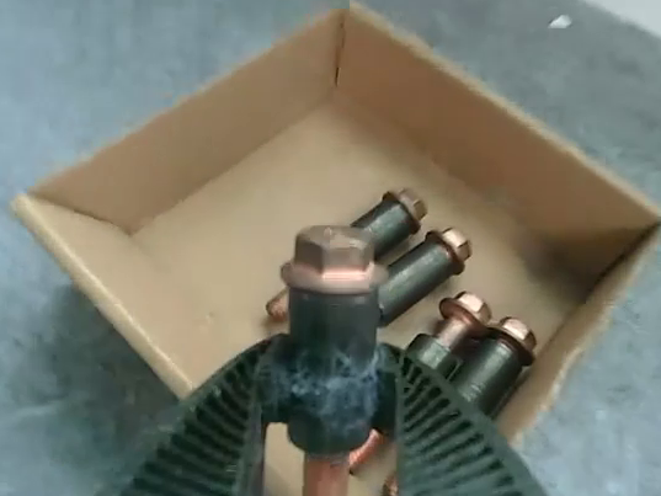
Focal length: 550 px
Prompt: Please determine whether the copper bolt located at [331, 259] is closer to the camera than the shallow brown cardboard box located at [191, 153]. (Y/N)
Response: Y

Prompt: The shallow brown cardboard box located at [191, 153] is how far from the spot at pixel [191, 329]?
Response: 6.9 centimetres

Prompt: Which is nearer to the camera, would you say: the black sleeve located at [326, 337] or the spot at pixel [14, 171]?
Response: the black sleeve located at [326, 337]

Prompt: how far the black sleeve located at [326, 337] from the copper bolt located at [331, 259]
Response: 1.5 centimetres

Prompt: The spot at pixel [360, 353] or the spot at pixel [59, 451]: which one is nearer the camera?
Response: the spot at pixel [360, 353]

Prompt: The spot at pixel [191, 329]: less than 40 centimetres from camera? (Y/N)
Response: Y

Prompt: Find the real distance, not the image one, between the spot at pixel [184, 336] and the spot at pixel [14, 171].
Response: 12.4 centimetres

